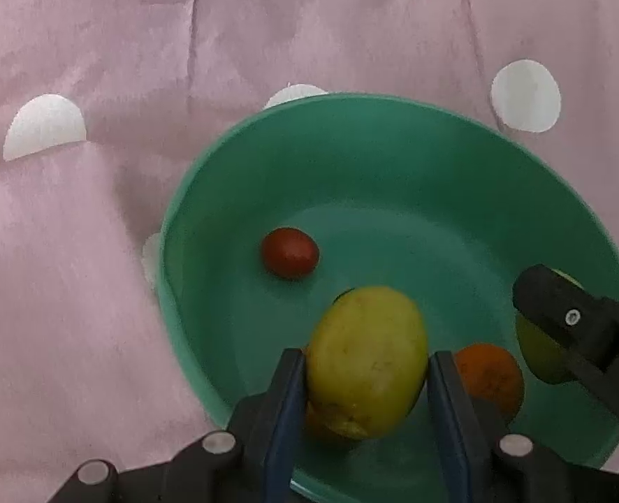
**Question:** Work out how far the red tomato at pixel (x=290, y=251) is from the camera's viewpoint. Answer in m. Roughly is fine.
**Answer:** 0.22 m

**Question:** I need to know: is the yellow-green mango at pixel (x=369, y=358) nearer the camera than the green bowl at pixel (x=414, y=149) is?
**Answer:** Yes

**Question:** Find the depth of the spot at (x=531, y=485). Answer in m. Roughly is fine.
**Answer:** 0.06 m

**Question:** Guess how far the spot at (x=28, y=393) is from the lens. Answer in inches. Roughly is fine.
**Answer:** 7 in

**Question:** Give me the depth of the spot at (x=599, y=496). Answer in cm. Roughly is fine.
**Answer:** 6 cm

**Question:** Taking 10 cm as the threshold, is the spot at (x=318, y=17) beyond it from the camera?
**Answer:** Yes

